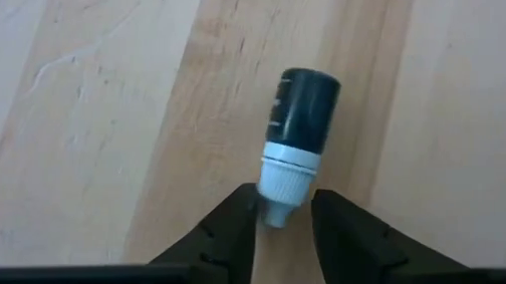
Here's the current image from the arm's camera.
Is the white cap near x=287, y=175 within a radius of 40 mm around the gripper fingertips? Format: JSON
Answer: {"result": true}
